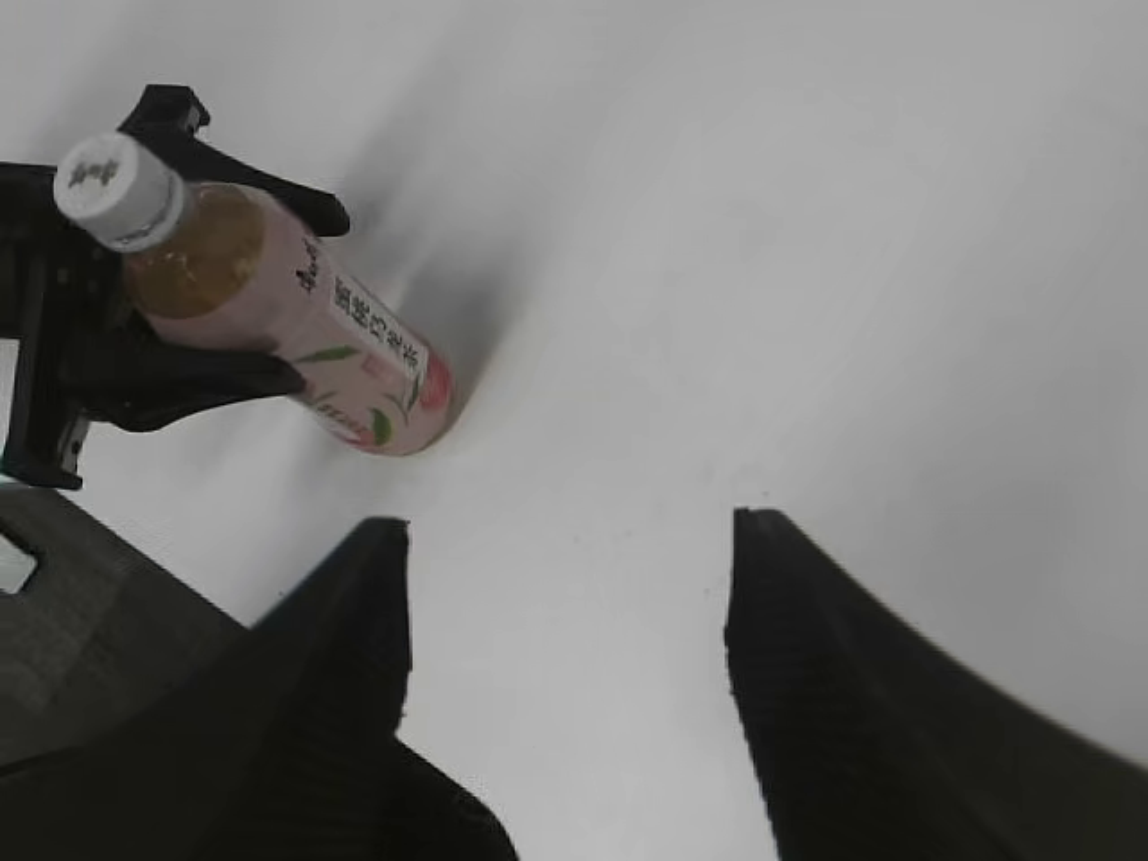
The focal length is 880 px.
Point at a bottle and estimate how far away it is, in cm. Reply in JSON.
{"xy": [225, 273], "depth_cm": 28.7}
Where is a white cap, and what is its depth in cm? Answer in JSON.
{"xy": [113, 187], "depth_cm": 25.3}
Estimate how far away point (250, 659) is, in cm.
8.3
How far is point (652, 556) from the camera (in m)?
0.410
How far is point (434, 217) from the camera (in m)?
0.495
